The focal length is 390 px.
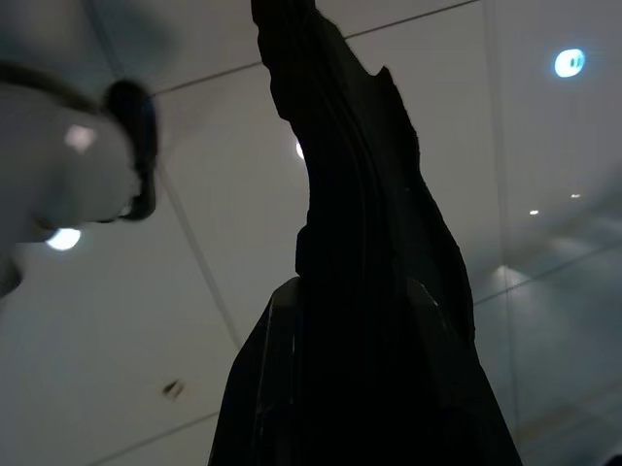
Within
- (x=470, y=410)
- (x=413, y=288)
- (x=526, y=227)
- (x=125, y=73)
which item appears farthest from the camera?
(x=526, y=227)

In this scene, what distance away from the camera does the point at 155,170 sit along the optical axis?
58.7cm

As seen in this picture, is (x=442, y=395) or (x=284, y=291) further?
(x=284, y=291)

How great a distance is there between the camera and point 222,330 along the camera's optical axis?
699mm

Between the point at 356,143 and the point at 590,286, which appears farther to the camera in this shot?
the point at 590,286

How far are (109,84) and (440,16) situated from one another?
1.724 ft

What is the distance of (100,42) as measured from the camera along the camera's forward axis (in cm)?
53.8

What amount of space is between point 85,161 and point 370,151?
0.700 ft

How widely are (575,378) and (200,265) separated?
0.879 meters

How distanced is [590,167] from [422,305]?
939 millimetres

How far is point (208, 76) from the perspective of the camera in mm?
576

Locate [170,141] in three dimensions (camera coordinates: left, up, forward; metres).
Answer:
(0.209, 0.130, 0.583)

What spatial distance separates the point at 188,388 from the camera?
71.0cm

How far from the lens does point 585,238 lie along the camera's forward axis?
84.6 centimetres

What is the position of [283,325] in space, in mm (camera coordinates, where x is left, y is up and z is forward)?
(6, -20, 80)

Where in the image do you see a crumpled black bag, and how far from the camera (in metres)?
(349, 147), 0.101 metres

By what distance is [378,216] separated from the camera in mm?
92

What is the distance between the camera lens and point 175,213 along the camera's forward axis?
615 millimetres
